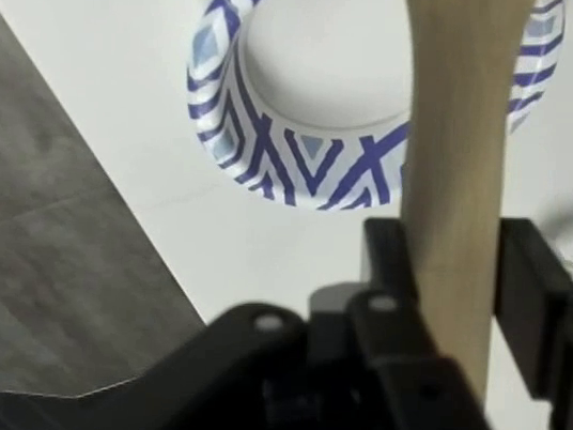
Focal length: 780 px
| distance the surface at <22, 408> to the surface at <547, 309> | 88.3 in. |
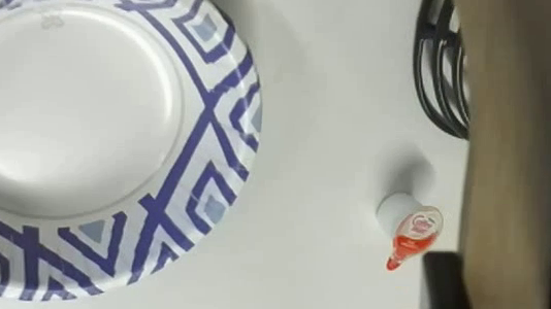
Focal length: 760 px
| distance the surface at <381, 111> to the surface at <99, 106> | 6.2 in. |
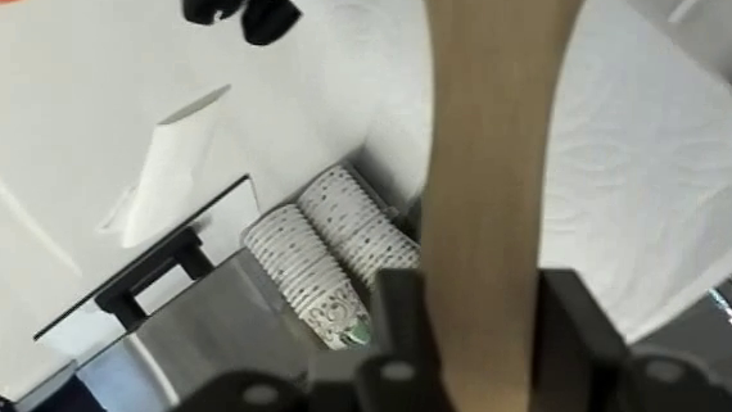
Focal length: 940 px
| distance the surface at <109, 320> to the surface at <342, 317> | 12.6 in. |
